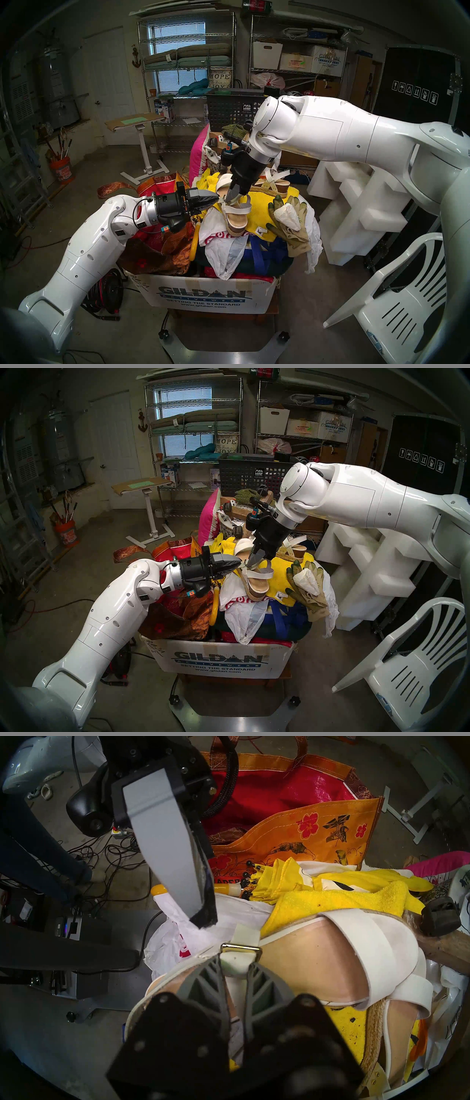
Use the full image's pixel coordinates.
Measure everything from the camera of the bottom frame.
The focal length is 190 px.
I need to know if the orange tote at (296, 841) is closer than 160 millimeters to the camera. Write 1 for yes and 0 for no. 0
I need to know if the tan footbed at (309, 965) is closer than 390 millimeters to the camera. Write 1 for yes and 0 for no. 1
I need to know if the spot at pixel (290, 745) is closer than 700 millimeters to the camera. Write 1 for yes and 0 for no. 0
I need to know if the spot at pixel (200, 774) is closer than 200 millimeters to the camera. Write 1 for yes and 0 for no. 1
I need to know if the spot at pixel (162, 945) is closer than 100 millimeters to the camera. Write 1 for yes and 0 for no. 0
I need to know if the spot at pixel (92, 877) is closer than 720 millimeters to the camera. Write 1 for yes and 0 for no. 0
